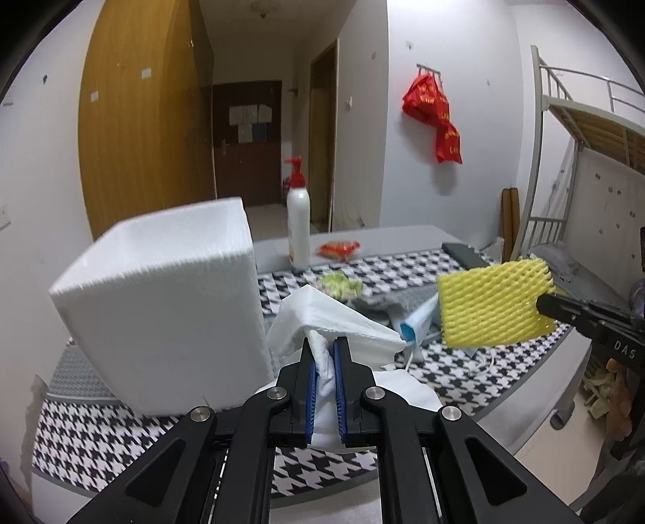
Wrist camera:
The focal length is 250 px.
Which of the spot at pixel (x=148, y=145) and the spot at pixel (x=145, y=233) is the camera farther from?
The spot at pixel (x=148, y=145), I'd say.

The spot at pixel (x=419, y=221) is less than 200 centimetres from camera, true?
Yes.

Which is nearer in depth, the spot at pixel (x=400, y=268) or the spot at pixel (x=277, y=77)?
The spot at pixel (x=400, y=268).

How much extra distance from the camera does the spot at pixel (x=153, y=142) have compared with the spot at pixel (x=286, y=259) in cm?
44.7 centimetres behind.

Estimate how far the spot at pixel (x=286, y=259) lies from the spot at pixel (x=277, y=77) in the physical scene. (Unit: cm)
That's roughly 385.6 centimetres.

